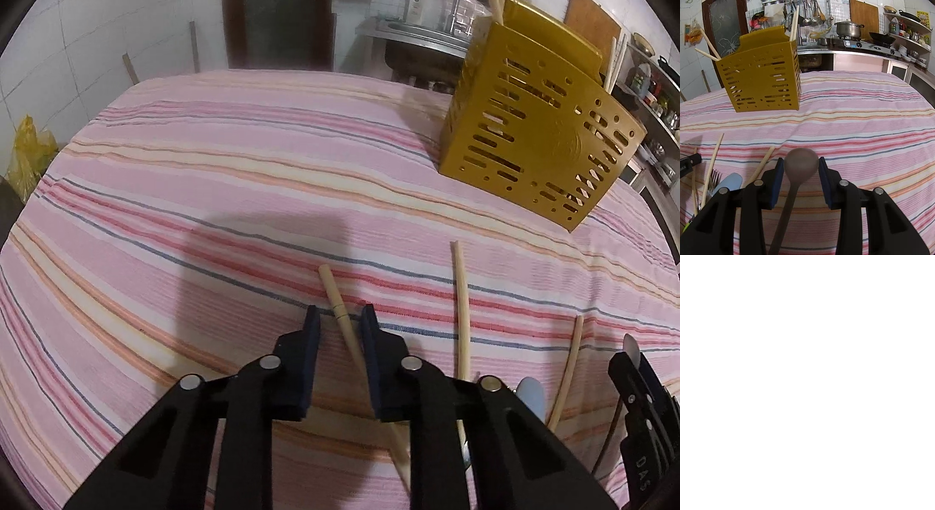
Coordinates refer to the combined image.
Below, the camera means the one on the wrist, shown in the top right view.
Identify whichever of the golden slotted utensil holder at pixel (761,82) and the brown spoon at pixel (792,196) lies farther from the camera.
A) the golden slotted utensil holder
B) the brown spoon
A
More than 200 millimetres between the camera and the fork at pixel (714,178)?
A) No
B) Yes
A
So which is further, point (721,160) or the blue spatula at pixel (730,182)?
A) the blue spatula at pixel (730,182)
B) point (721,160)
B
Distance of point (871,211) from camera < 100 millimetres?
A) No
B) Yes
B
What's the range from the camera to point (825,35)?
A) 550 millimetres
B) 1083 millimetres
B
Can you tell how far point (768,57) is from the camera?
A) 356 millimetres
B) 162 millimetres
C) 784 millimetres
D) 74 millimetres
B
